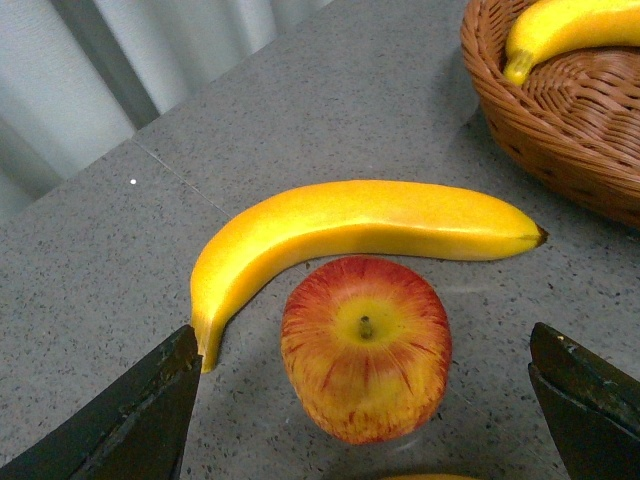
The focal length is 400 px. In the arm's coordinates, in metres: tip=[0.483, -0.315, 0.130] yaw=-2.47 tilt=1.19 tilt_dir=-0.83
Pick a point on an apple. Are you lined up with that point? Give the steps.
Apple: pixel (365, 345)
Spot straight below the gripper: (364, 379)
Gap right in the image ≈ 0.001 m
Gap up in the image ≈ 0.013 m
Image right, in the arm's axes = (cos(yaw), sin(yaw)) = (cos(-2.47), sin(-2.47)) = (-0.783, -0.622)
Image up, in the arm's axes = (-sin(yaw), cos(yaw)) = (0.622, -0.783)
Move = gap right × image right + gap up × image up = 0.001 × (-0.783, -0.622) + 0.013 × (0.622, -0.783) = (0.007, -0.011) m
Goal = tip + move = (0.483, -0.315) + (0.007, -0.011) = (0.490, -0.326) m
Distance to move = √(0.007² + (-0.011)²) = 0.013 m
Lined up (within 0.02 m)? 0.013 < 0.02, so yes
